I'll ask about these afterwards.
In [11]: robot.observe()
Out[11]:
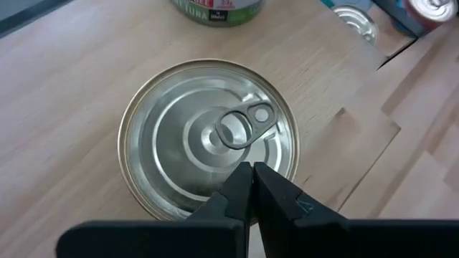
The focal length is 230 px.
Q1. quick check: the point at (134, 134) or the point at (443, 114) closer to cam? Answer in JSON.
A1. {"result": "point at (134, 134)"}

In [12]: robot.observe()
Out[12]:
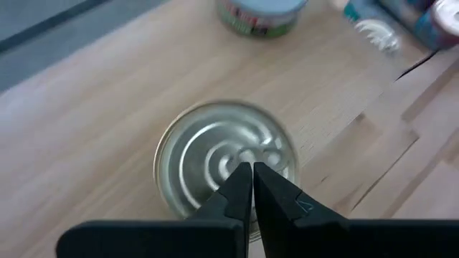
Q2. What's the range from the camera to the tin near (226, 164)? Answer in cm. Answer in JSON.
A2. {"result_cm": 13.6}

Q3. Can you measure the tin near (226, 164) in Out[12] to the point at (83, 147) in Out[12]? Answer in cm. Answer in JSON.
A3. {"result_cm": 11.6}

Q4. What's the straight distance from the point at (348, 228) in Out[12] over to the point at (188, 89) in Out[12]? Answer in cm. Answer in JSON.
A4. {"result_cm": 17.6}

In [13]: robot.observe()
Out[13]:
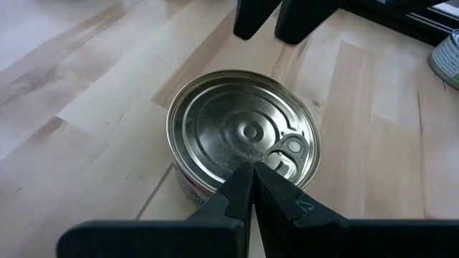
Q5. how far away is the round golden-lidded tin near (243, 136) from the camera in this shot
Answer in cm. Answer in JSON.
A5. {"result_cm": 12.1}

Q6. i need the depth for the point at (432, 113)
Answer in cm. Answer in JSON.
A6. {"result_cm": 22.6}

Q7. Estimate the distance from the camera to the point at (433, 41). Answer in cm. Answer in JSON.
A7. {"result_cm": 30.6}

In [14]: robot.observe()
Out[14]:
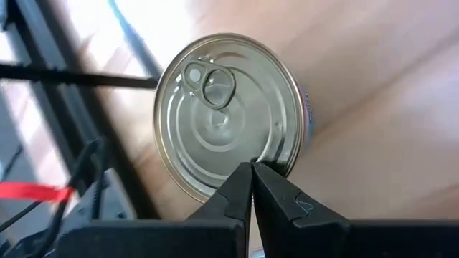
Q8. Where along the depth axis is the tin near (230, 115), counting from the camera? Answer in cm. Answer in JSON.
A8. {"result_cm": 11.8}

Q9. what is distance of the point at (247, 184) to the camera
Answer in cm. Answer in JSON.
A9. {"result_cm": 8.0}

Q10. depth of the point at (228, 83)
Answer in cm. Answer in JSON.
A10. {"result_cm": 11.5}

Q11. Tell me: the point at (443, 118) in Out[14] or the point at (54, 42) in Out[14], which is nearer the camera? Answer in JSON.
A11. {"result": "point at (443, 118) in Out[14]"}

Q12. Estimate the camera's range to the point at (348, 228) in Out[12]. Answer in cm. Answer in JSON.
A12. {"result_cm": 3.5}

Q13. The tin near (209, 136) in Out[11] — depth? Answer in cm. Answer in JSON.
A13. {"result_cm": 12.0}

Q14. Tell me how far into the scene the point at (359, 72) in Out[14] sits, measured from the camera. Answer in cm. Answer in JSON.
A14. {"result_cm": 11.8}

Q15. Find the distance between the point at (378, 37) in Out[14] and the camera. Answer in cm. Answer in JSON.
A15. {"result_cm": 11.2}

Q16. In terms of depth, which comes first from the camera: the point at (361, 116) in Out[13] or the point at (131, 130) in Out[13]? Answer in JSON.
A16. {"result": "point at (131, 130) in Out[13]"}

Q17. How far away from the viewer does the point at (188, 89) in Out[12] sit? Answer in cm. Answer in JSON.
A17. {"result_cm": 19.5}

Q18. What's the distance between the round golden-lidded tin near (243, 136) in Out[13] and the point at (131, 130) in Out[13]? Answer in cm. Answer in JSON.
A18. {"result_cm": 8.1}

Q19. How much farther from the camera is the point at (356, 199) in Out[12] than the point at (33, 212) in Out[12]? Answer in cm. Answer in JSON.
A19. {"result_cm": 16.6}

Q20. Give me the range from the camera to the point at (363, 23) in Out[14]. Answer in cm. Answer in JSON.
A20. {"result_cm": 11.5}

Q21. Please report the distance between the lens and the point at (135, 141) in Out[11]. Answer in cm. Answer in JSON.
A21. {"result_cm": 11.4}

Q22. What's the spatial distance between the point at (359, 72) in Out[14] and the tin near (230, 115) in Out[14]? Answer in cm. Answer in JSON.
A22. {"result_cm": 7.0}

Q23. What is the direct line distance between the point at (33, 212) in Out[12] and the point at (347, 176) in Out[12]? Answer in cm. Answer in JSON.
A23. {"result_cm": 35.2}

